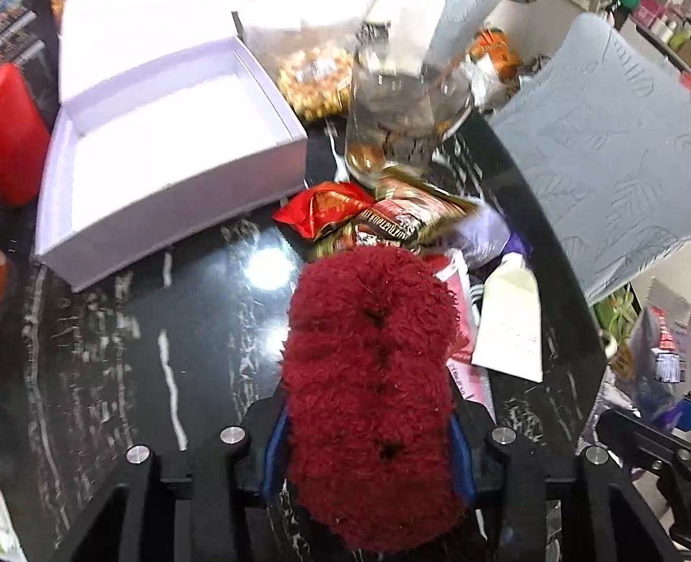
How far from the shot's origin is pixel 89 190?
0.240m

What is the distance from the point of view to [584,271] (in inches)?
16.40

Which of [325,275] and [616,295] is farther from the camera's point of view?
[616,295]

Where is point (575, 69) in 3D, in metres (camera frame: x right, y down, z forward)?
(0.394, -0.377, 0.377)

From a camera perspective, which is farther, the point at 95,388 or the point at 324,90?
the point at 324,90

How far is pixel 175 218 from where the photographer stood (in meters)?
0.215

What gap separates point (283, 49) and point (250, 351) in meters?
0.297

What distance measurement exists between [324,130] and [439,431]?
294 mm

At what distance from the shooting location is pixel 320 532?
16.1 centimetres

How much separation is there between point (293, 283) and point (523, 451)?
0.189m

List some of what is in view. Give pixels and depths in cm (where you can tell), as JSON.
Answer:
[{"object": "black marble table", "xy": [152, 352], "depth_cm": 19.6}, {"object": "glass jug", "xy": [403, 112]}, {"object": "open white box", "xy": [167, 139], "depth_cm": 27.4}]

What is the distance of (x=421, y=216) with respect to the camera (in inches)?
8.24

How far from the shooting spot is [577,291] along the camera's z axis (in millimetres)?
263

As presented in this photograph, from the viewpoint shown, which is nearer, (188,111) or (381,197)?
(381,197)

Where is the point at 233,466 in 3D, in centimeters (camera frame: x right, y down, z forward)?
(-2.8, 4.5, 6.8)

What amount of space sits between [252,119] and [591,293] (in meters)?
0.529

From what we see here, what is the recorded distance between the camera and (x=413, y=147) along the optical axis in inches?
8.67

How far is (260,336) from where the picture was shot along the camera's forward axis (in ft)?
0.696
